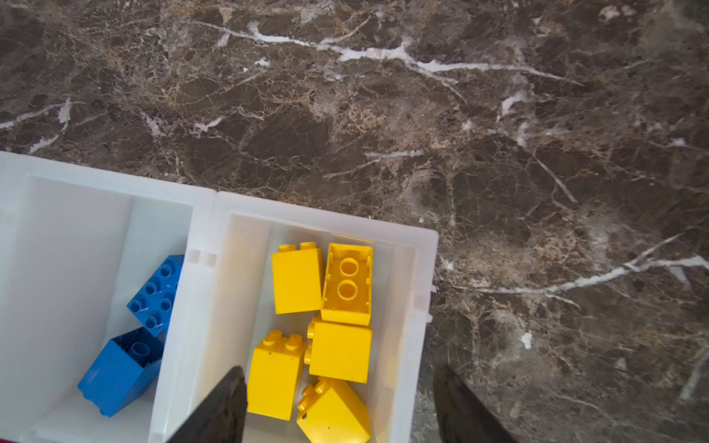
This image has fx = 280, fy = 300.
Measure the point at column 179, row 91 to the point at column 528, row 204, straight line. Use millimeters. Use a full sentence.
The distance from the point at column 179, row 91 to the point at column 528, row 204 is 303 millimeters.

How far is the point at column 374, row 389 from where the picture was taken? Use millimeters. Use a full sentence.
The range from the camera to the point at column 374, row 389 is 193 millimeters.

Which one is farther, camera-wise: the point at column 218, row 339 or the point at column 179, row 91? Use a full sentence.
Of the point at column 218, row 339 and the point at column 179, row 91, the one sitting further away is the point at column 179, row 91.

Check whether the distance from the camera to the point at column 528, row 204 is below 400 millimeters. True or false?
True.

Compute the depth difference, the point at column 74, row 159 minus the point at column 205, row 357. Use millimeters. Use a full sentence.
The additional distance from the camera to the point at column 74, row 159, beyond the point at column 205, row 357, is 89 millimeters.

